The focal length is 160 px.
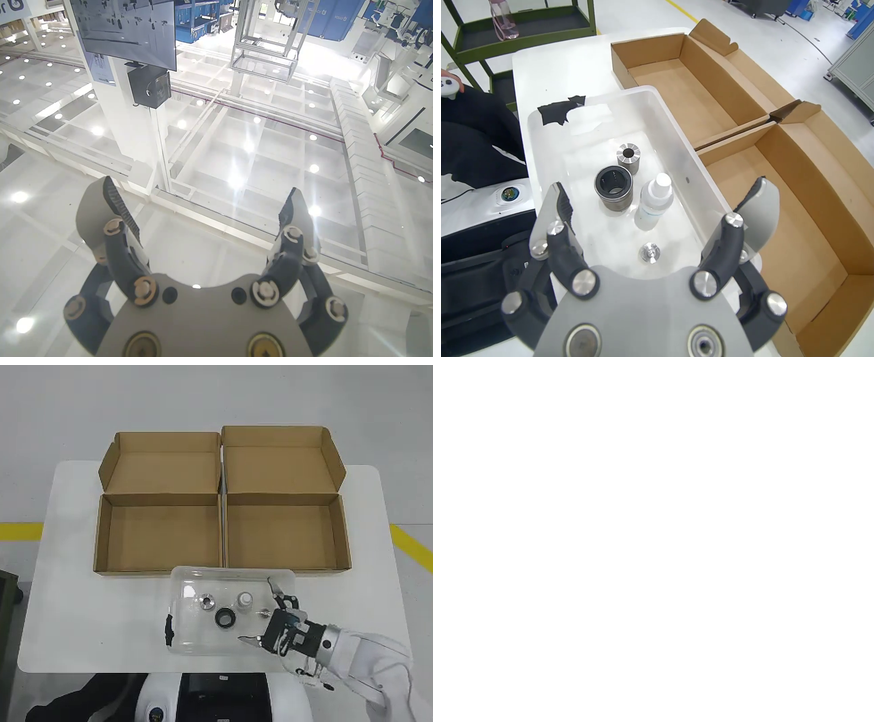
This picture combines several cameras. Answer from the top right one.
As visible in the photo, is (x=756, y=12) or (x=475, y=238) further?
(x=756, y=12)

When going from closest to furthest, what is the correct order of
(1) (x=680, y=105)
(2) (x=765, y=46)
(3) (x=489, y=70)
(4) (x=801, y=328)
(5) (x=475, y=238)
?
(4) (x=801, y=328) → (1) (x=680, y=105) → (5) (x=475, y=238) → (3) (x=489, y=70) → (2) (x=765, y=46)

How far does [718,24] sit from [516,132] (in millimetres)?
2790

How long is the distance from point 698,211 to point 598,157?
204 millimetres

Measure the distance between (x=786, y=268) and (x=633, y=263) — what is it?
252 millimetres

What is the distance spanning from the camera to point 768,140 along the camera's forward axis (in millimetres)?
321

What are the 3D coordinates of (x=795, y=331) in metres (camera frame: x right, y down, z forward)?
(0.221, 0.246, 0.207)

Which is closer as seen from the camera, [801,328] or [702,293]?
[702,293]

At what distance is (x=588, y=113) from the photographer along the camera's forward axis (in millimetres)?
256

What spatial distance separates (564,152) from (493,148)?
37.5cm

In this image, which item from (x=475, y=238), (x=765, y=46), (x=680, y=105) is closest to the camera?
(x=680, y=105)

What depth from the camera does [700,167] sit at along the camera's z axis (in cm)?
20.9

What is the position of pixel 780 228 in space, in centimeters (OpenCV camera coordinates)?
(23.3, 10.6, 27.6)

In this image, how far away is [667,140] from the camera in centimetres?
26.9

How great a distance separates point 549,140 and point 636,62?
31.4 centimetres

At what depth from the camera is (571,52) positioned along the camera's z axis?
0.446 metres

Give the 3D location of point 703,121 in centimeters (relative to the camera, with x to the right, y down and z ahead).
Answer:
(11.9, -11.2, 36.9)

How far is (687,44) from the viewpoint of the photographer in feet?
1.391

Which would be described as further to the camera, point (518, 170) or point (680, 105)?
point (518, 170)

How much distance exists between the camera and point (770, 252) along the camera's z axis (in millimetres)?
256

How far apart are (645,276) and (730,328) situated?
216mm

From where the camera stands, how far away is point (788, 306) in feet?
0.729

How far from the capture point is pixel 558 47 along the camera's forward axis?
448 mm
